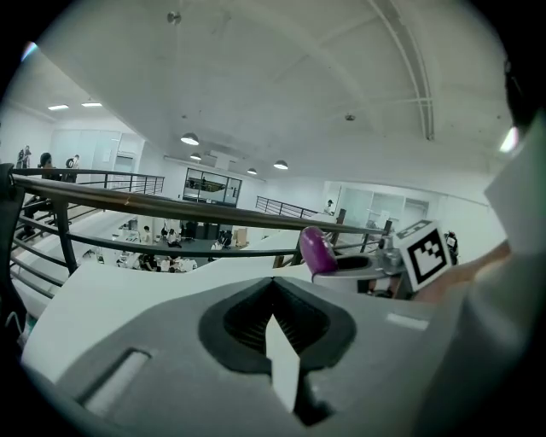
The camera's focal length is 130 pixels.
What's the range from the camera to the spot at 162,236?
a. 3.54 m
b. 5.46 m
b
distance from camera to the spot at 295,104?
a. 1.42 m
b. 0.76 m
c. 5.03 m
d. 2.67 m
d
Quick one: how much further out is the spot at 258,136 than the spot at 207,212?
a. 1.45 m
b. 3.93 m
c. 2.38 m
b
Can you measure the spot at 258,136 to the spot at 339,147?
a. 0.79 m
b. 2.98 m
c. 1.53 m
b
Report the depth value at the spot at 253,273.
a. 0.14 m
b. 0.28 m
c. 0.57 m
c
